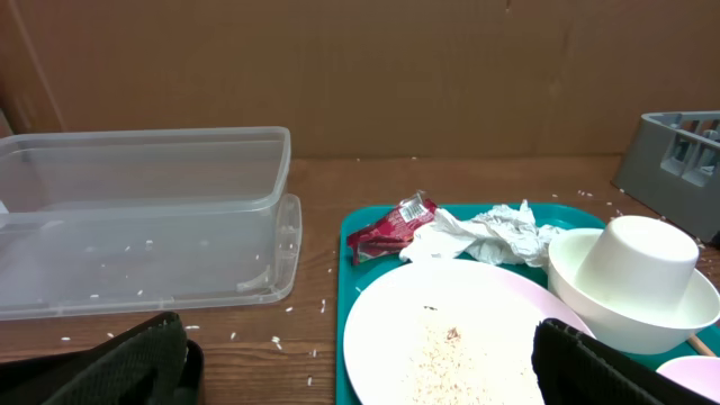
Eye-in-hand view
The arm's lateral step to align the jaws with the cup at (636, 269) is 7.8 in to the right.
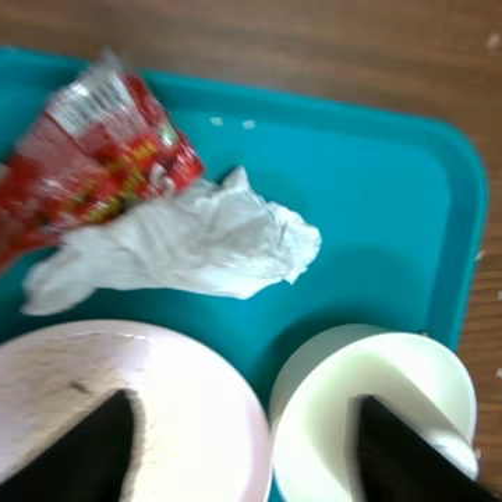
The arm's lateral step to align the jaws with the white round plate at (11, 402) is 4.8 in to the left.
